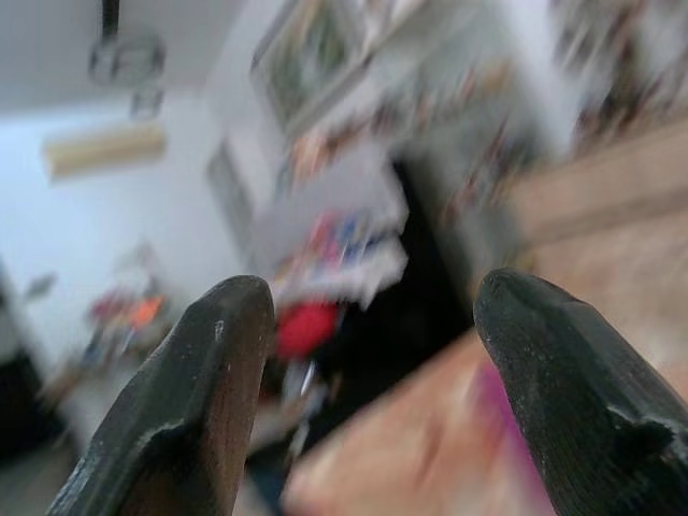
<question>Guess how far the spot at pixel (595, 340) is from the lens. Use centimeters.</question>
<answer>6.7cm</answer>
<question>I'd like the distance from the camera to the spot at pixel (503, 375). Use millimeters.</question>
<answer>91mm</answer>
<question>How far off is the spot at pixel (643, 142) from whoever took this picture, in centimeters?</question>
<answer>84.7cm</answer>
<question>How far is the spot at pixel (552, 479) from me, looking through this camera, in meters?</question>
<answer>0.074m</answer>
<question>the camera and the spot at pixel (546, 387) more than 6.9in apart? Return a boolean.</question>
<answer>false</answer>
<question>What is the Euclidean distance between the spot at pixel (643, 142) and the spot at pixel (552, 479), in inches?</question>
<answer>38.6in</answer>
